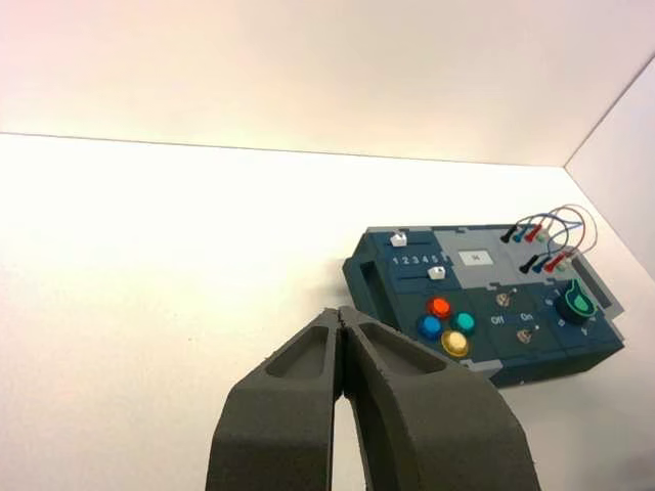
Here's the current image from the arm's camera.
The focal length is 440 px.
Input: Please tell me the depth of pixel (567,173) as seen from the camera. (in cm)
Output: 98.9 cm.
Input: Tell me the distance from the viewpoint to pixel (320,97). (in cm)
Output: 73.2 cm.
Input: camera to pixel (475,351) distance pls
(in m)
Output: 0.512 m.
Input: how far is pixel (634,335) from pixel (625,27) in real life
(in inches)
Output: 20.4 in.
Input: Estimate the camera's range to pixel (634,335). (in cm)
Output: 71.8 cm.
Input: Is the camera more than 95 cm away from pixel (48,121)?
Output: No.
